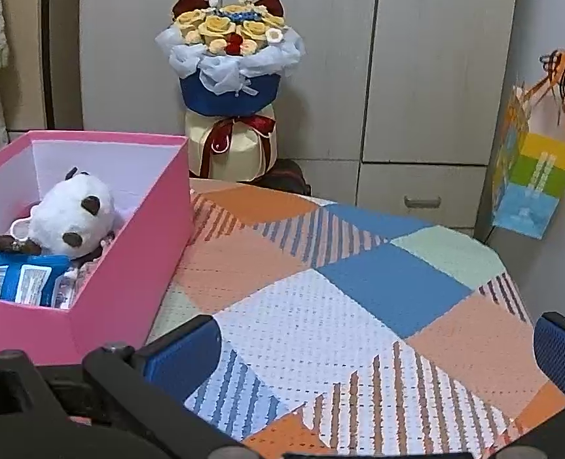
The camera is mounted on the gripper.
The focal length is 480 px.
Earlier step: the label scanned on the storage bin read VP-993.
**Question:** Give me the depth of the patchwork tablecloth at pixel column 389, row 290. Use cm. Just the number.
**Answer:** 46.5

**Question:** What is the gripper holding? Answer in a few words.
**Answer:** Nothing, it's empty.

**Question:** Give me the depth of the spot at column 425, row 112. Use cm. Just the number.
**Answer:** 113.1

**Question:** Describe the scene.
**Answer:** A bed or table with a colorful patchwork cover fills the middle of the view, with a pink box on the left holding a white and dark plush toy and some packages. Behind it are a flower arrangement in a blue wrap and pale cabinets, and a colorful bag hangs on the right. Dark gripper parts show along the bottom edge.

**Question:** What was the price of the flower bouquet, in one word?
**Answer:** Unknown

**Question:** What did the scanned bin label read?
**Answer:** The scanned bin label read VP-993.

